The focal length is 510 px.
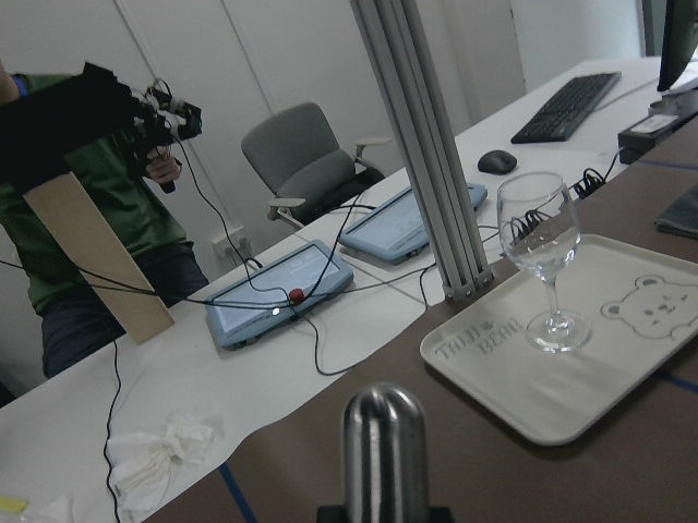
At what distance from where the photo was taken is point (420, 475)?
0.136 m

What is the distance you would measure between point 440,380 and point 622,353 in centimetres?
19.5

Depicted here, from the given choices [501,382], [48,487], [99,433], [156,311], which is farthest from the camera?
[156,311]

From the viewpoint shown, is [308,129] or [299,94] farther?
[299,94]

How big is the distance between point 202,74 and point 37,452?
184.6 cm

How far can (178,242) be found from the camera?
1460mm

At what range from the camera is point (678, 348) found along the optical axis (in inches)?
20.09

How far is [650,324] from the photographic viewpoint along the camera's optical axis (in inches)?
21.75

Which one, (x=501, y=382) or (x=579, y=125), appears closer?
(x=501, y=382)

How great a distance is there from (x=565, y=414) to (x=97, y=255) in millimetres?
924

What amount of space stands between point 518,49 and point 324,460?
2.274 meters

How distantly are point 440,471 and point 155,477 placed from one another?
0.477 metres

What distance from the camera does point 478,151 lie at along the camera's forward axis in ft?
4.536

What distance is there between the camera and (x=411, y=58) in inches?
21.52

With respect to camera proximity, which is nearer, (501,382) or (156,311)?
(501,382)

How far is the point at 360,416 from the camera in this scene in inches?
5.61

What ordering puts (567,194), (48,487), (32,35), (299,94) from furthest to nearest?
(299,94) → (32,35) → (48,487) → (567,194)

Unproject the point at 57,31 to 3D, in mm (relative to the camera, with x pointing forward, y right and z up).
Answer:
(2010, -1165, 931)

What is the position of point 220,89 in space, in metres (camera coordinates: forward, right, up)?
(2.371, -0.602, 0.817)

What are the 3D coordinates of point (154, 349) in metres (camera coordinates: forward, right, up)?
(1.094, -0.421, -0.183)

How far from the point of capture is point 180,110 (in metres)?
1.111

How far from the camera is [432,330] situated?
65.0cm

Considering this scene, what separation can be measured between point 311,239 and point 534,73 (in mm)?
1718
